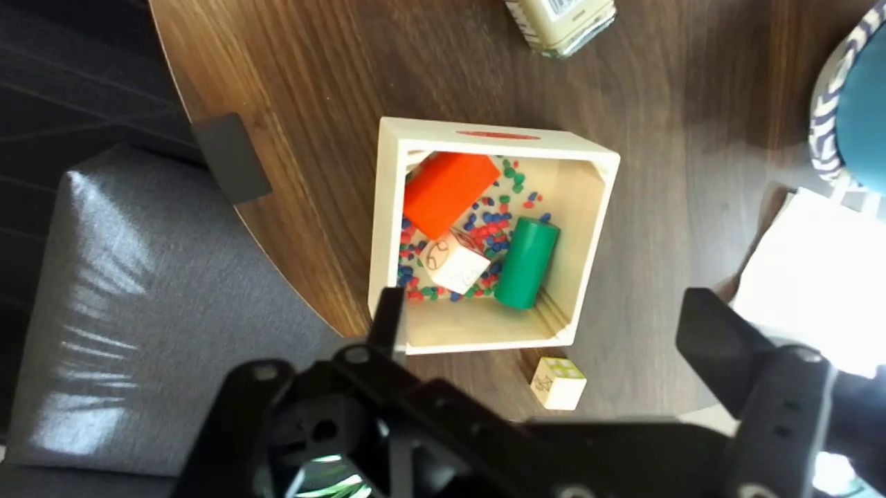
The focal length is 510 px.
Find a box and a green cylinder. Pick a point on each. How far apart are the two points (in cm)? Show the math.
Box: at (585, 243), depth: about 32.8 cm
Green cylinder: at (528, 263), depth: about 35.1 cm
Difference in the image plane: about 3.6 cm
Depth difference = 35.1 - 32.8 = 2.3 cm
Distance = sqrt(difference in the image plane^2 + depth difference^2) = sqrt(3.6^2 + 2.3^2) = 4.3 cm
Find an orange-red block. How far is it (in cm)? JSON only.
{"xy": [450, 191], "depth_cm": 30.5}
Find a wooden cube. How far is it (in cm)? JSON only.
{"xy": [458, 263], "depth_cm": 33.0}
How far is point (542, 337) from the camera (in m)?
0.345
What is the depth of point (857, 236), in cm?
45.3
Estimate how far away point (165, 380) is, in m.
1.027
